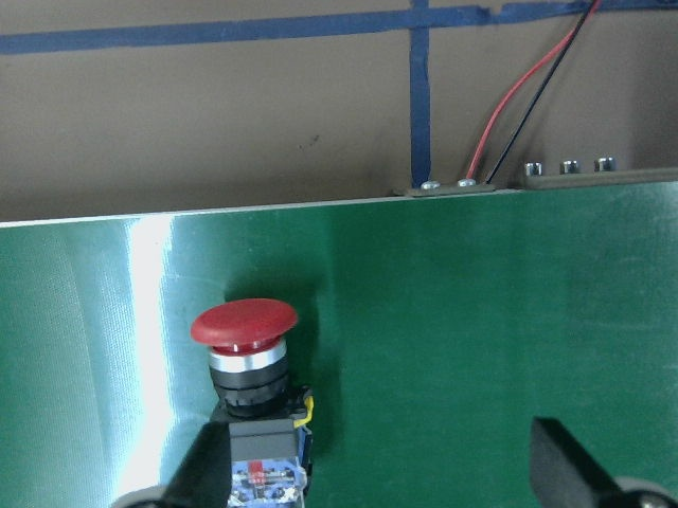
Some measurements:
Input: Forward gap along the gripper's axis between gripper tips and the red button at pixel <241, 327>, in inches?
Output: About 0.9 inches, forward only.
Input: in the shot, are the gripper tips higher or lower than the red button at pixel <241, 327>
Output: In the shot, the gripper tips appear lower than the red button at pixel <241, 327>.
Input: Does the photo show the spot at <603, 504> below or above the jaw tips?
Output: The spot at <603, 504> appears below the jaw tips in the photo.
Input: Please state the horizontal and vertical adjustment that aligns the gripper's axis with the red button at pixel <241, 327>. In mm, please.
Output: Move 49 millimeters to the left and 30 millimeters up.
